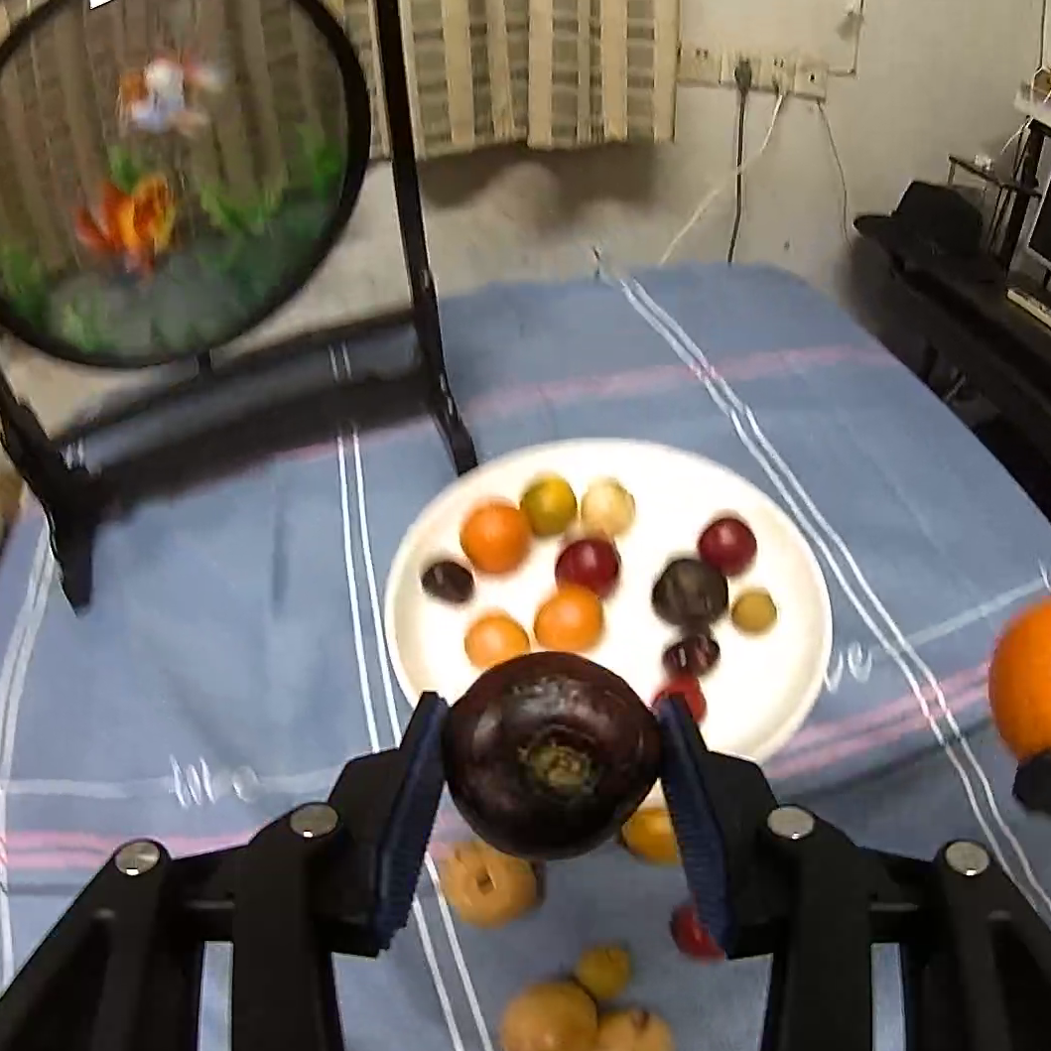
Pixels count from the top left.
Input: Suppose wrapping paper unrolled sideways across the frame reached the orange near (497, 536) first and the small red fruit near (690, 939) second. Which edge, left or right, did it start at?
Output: left
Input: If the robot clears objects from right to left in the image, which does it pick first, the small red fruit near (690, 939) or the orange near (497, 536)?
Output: the small red fruit
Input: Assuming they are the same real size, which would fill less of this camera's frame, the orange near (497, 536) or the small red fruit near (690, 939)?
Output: the orange
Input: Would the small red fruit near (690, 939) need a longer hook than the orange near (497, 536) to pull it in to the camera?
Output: no
